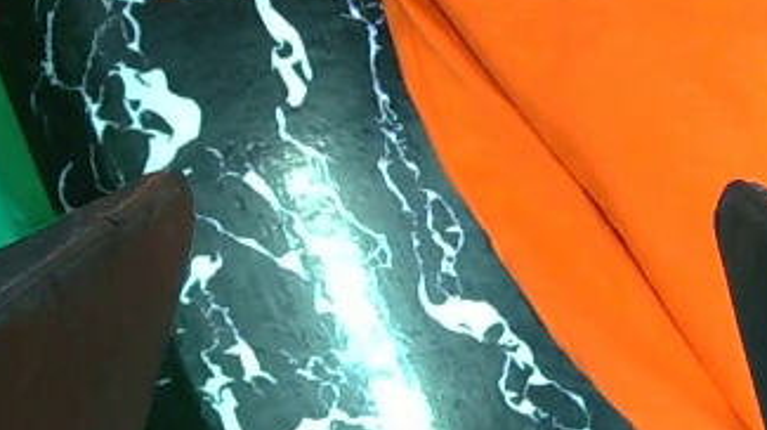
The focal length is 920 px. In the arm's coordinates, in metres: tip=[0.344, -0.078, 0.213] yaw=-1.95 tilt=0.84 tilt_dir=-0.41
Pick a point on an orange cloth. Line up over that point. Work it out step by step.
Orange cloth: pixel (628, 41)
Where the gripper would land: (440, 125)
Error right in the picture: about 0.066 m
Error up in the picture: about 0.032 m
Picture right, in the arm's axes = (cos(yaw), sin(yaw)) = (cos(-1.95), sin(-1.95)) = (-0.370, -0.929)
Picture up, in the arm's axes = (-sin(yaw), cos(yaw)) = (0.929, -0.370)
Move = error right * picture right + error up * picture up = 0.066 * (-0.370, -0.929) + 0.032 * (0.929, -0.370) = (0.005, -0.073) m
Goal = tip + move = (0.344, -0.078) + (0.005, -0.073) = (0.349, -0.151) m
Length of the move = sqrt(0.005^2 + (-0.073)^2) = 0.073 m
Lined up already (within 0.02 m)? 0.073 >= 0.02, so no
